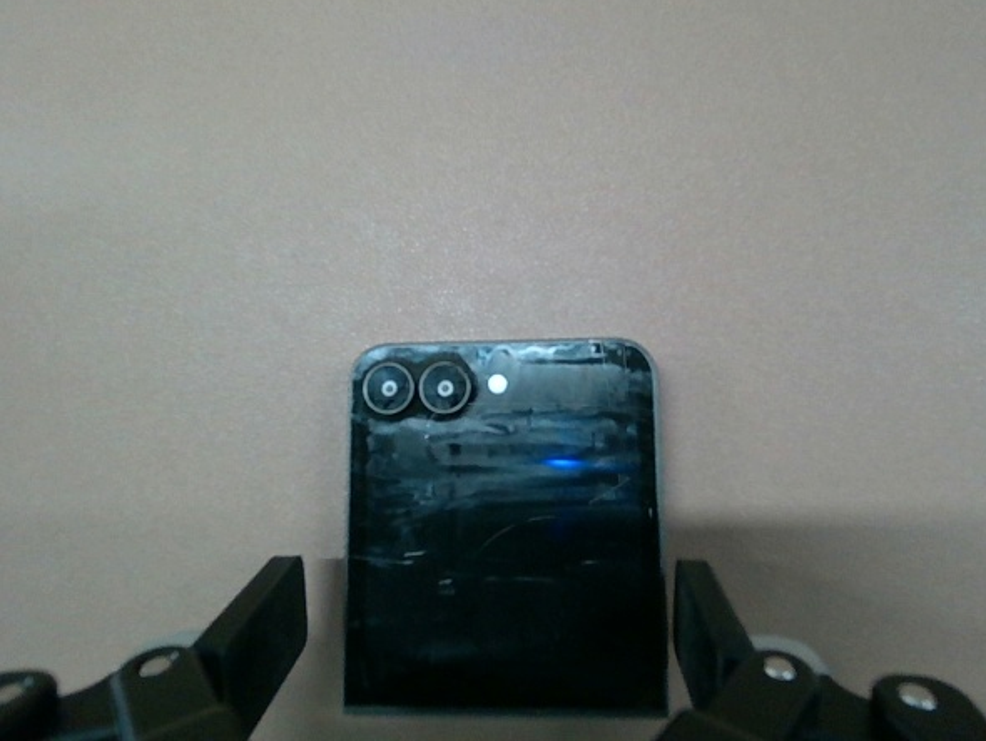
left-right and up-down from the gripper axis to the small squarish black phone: right: 0.004 m, up: 0.010 m
